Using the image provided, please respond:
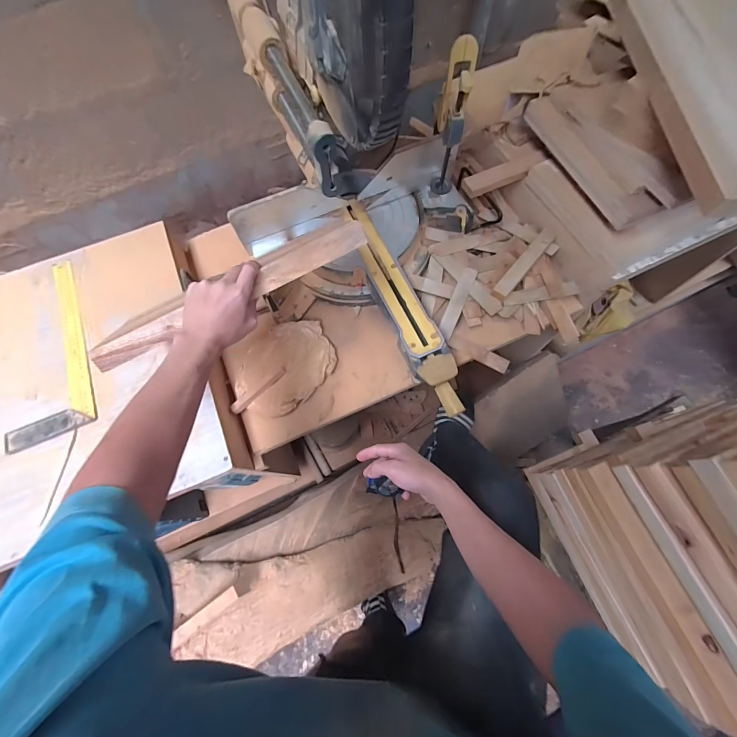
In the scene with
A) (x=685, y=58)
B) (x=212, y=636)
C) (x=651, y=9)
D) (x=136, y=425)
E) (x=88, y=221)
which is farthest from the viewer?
(x=88, y=221)

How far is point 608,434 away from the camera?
1026mm

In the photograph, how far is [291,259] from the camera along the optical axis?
1.606 feet

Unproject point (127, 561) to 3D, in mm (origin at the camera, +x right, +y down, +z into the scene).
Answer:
(-169, 135, 239)

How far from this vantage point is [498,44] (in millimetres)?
1381

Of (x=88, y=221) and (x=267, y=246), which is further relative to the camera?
(x=88, y=221)

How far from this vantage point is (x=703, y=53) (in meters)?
0.561

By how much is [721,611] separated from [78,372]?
1163 millimetres

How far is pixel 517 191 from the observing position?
2.845ft

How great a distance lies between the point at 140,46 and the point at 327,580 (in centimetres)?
166.3

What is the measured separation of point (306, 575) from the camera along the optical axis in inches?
40.54

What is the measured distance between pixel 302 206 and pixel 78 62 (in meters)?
0.856

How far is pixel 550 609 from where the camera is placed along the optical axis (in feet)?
1.211

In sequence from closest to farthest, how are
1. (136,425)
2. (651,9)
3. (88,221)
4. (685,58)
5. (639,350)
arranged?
(136,425), (685,58), (651,9), (88,221), (639,350)

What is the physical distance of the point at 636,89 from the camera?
0.595 metres

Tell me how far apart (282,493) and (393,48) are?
49.12 inches

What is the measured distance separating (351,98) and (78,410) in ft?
2.372

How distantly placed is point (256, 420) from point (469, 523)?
1.545 feet

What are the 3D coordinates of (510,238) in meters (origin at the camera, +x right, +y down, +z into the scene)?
(0.353, -0.323, 0.842)

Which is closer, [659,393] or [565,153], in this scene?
[565,153]

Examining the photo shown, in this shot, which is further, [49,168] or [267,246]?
[49,168]

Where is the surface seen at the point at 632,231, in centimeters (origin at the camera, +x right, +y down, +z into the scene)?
(54.1, -28.1, 69.7)

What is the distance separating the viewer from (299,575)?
3.365ft
